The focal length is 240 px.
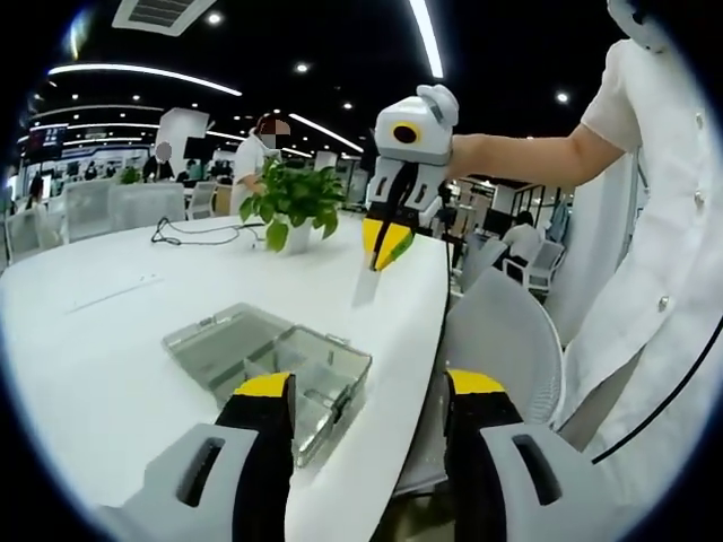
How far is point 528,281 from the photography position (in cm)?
201.8

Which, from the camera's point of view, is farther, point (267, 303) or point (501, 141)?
point (267, 303)

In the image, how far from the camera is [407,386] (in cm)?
29.1

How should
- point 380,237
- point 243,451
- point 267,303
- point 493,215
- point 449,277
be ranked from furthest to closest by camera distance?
point 493,215
point 449,277
point 267,303
point 380,237
point 243,451

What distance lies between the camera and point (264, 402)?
7.7 centimetres

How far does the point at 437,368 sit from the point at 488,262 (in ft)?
4.394

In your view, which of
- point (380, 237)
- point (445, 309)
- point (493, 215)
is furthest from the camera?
point (493, 215)

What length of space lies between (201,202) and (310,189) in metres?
2.477

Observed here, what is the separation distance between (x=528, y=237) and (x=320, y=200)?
2281 millimetres

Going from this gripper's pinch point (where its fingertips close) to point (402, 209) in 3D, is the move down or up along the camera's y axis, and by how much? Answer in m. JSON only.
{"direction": "up", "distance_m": 0.116}

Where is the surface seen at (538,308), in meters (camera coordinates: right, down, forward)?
(0.228, 0.051, 0.252)

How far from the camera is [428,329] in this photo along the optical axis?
17.84 inches

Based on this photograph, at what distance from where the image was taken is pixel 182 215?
90.0cm

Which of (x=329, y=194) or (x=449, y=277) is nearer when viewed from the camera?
(x=329, y=194)

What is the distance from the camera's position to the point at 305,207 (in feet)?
2.197

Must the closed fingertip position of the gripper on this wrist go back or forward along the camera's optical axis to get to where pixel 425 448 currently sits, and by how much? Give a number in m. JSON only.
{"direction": "forward", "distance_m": 0.076}

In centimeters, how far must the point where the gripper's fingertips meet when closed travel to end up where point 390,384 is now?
20.2

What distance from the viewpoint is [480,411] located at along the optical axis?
6.9 centimetres

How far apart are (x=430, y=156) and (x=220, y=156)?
5774 millimetres

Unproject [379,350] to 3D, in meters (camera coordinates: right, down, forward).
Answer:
(0.020, 0.128, 0.363)

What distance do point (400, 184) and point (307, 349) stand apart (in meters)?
0.240

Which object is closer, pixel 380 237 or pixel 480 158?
pixel 380 237

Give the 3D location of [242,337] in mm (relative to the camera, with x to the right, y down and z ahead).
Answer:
(-167, 90, 280)

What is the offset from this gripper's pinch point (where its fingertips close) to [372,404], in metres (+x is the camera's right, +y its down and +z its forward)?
(0.003, 0.103, 0.136)

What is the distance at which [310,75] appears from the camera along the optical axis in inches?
112.59

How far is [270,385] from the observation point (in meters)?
0.090

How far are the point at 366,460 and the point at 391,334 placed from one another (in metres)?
0.251
